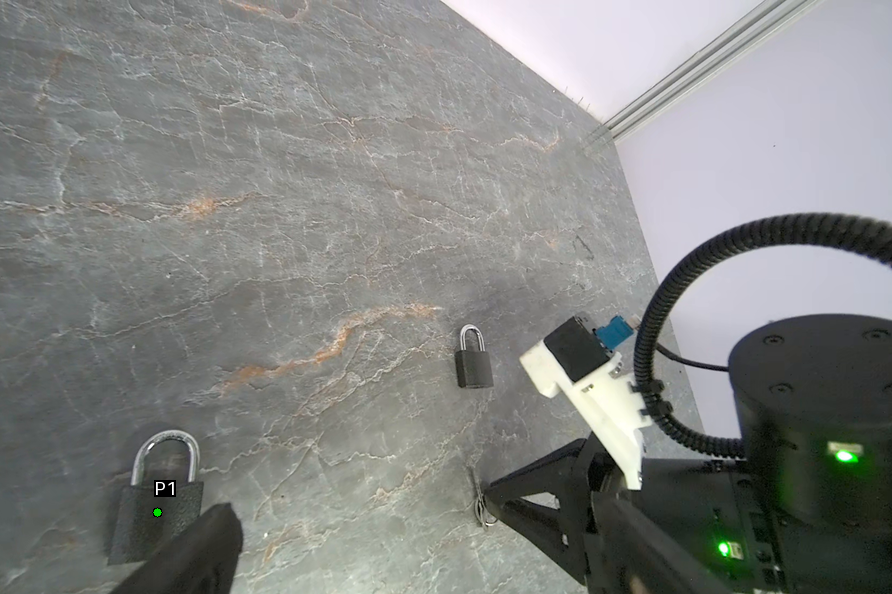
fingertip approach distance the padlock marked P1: 5 centimetres
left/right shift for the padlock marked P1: left 11 centimetres
